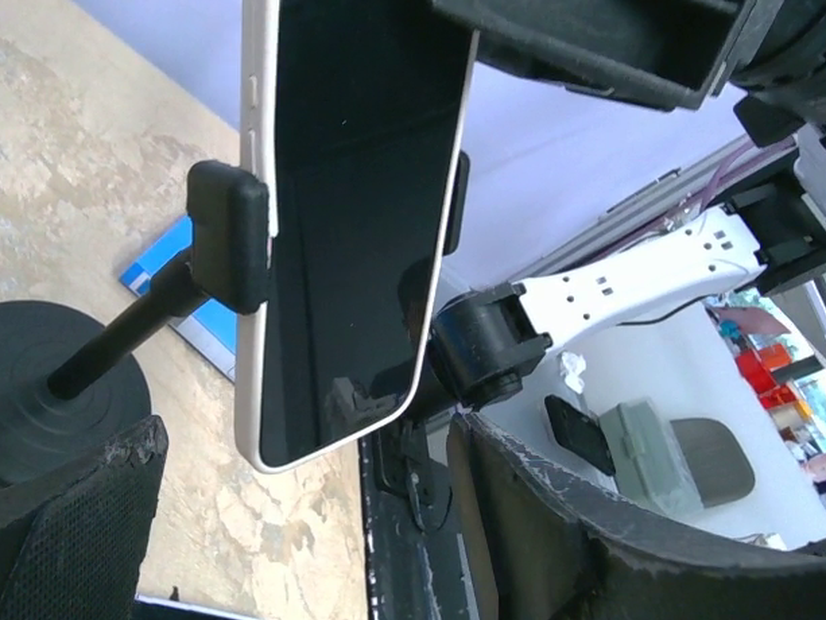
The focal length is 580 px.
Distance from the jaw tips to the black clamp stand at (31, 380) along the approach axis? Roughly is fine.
9 centimetres.
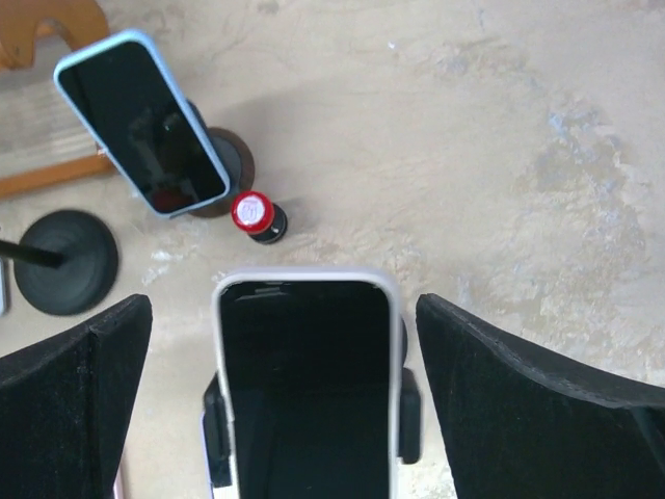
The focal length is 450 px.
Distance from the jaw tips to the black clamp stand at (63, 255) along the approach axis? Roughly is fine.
20 centimetres.
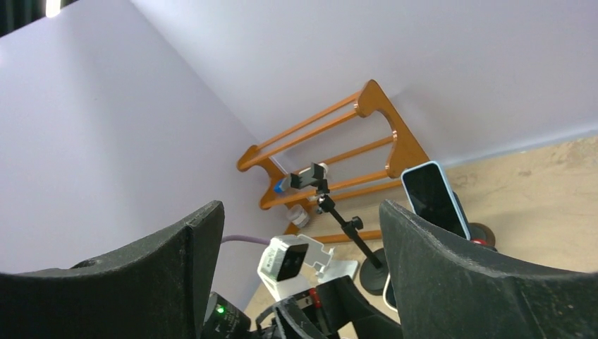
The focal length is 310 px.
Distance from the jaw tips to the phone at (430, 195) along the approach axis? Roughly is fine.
22 centimetres.
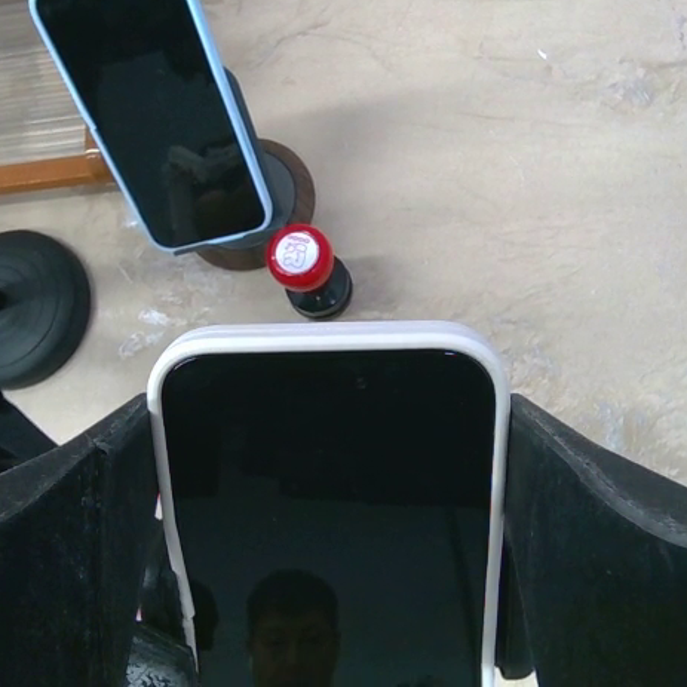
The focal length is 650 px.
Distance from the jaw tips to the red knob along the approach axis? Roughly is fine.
17 centimetres.
